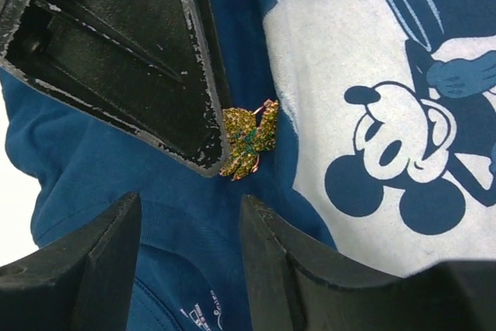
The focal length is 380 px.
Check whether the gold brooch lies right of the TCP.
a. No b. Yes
b.
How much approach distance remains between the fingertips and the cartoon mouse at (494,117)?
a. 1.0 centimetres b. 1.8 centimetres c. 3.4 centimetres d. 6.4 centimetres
c.
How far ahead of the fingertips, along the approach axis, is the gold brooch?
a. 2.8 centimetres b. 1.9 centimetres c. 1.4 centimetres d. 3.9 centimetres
d.
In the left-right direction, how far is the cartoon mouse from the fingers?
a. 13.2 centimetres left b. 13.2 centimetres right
b.
